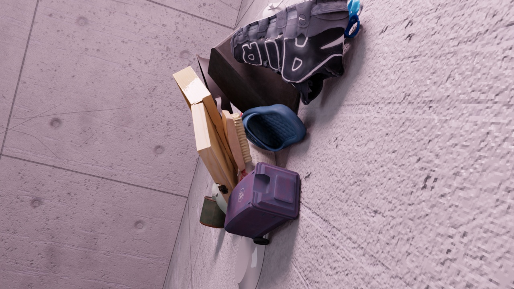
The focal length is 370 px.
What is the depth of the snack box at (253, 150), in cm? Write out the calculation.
Endpoints: (239, 112), (243, 177)
Real size ≈ 14.8 cm
Size in the image = √((243 − 239)² + (177 − 112)²) = 65 px
Distance = focal length × real size ÷ size in the image = 370 × 14.8 ÷ 65 = 84.2 cm
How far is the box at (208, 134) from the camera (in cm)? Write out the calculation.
Endpoints: (184, 68), (228, 203)
Real size ≈ 30.4 cm
Size in the image = √((228 − 184)² + (203 − 68)²) = 142 px
Distance = focal length × real size ÷ size in the image = 370 × 30.4 ÷ 142 = 79.2 cm
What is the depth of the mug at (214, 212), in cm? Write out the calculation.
Endpoints: (211, 197), (204, 225)
Real size ≈ 8.9 cm
Size in the image = √((211 − 204)² + (225 − 197)²) = 29 px
Distance = focal length × real size ÷ size in the image = 370 × 8.9 ÷ 29 = 113.6 cm
